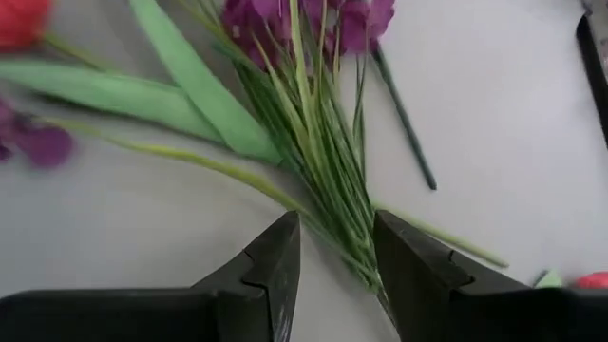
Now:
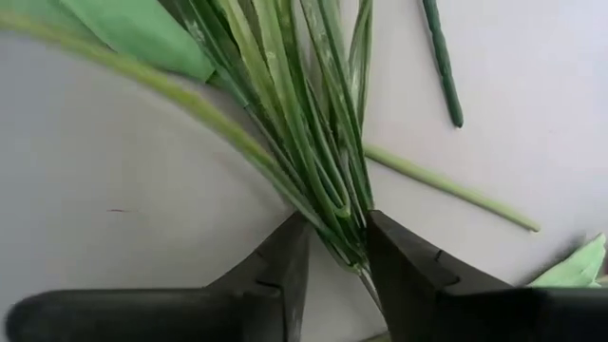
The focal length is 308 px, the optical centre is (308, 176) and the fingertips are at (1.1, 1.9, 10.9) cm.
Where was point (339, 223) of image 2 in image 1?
[361, 252]
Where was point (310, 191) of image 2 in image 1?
[340, 228]
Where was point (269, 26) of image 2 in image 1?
[311, 122]
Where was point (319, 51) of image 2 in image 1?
[337, 139]
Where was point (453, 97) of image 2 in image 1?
[427, 169]
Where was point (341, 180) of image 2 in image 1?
[360, 219]
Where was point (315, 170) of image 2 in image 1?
[343, 212]
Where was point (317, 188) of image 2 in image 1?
[345, 224]
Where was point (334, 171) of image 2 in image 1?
[355, 212]
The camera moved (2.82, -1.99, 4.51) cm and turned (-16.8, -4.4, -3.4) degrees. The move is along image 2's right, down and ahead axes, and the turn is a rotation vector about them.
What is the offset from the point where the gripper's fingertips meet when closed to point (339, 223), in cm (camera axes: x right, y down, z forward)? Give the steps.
Same point in image 1: (361, 252)
Lens distortion: small
With the camera's turn undone = (361, 252) rotated by (16.8, 4.4, 3.4) degrees = (382, 164)
Shift in y = 164 - 223 = -59 px
Pixels from centre = 164 - 176 = -12 px
Depth = (focal length * move down - pixels from centre * move ahead) / shift = (308 * (-1.99) - (-12) * 4.51) / (-59) = (-612.92 - (-54.12)) / (-59) = -558.8 / (-59) = 9.5 cm
Right of the camera = (x - centre x) * depth / focal length = (339 - 308) * 9.5 / 308 = 1.0 cm
Down from the camera = (y - centre y) * depth / focal length = (223 - 176) * 9.5 / 308 = 1.4 cm
Offset = (right, down, depth) - fingertips = (1.0, 1.4, 9.5) - (1.1, 1.9, 10.9) = (-0.1, -0.5, -1.4) cm
Is that point where the fingertips would close? yes
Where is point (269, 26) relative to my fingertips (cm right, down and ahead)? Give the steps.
Same point in image 1: (311, 122)
Lens distortion: small
With the camera's turn undone = (311, 122) rotated by (16.8, 4.4, 3.4) degrees = (343, 21)
Shift in x = 343 - 269 = 74 px
Pixels from centre = 343 - 308 = 35 px
Depth = (focal length * move right - pixels from centre * move ahead) / shift = (308 * 2.82 - 35 * 4.51) / 74 = (868.56 - 157.85) / 74 = 710.71 / 74 = 9.6 cm
Right of the camera = (x - centre x) * depth / focal length = (269 - 308) * 9.6 / 308 = -1.2 cm
Down from the camera = (y - centre y) * depth / focal length = (26 - 176) * 9.6 / 308 = -4.7 cm
Offset = (right, down, depth) - fingertips = (-1.2, -4.7, 9.6) - (1.1, 1.9, 10.9) = (-2.3, -6.6, -1.3) cm
Is that point where the fingertips would close? no
